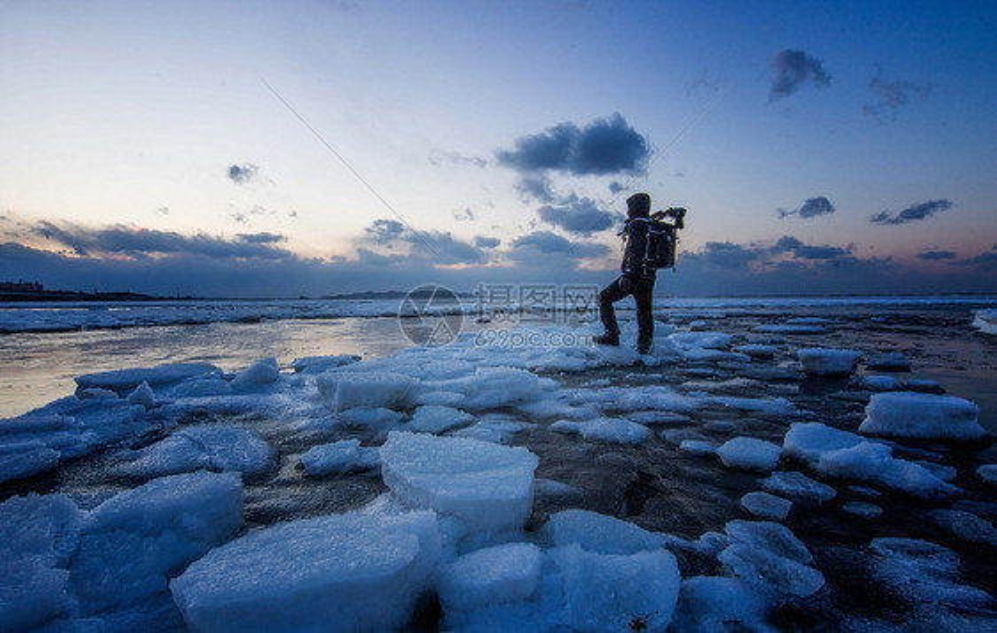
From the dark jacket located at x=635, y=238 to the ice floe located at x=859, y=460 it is 3.03 metres.
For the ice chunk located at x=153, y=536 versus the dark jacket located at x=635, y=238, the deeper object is the dark jacket.
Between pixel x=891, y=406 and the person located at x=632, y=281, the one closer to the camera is pixel x=891, y=406.
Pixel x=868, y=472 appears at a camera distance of 2.11 metres.
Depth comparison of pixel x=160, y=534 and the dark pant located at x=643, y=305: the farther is the dark pant located at x=643, y=305.
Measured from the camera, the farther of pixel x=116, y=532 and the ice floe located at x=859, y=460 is the ice floe located at x=859, y=460.
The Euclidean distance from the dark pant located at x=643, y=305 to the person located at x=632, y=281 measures 0.33 metres.
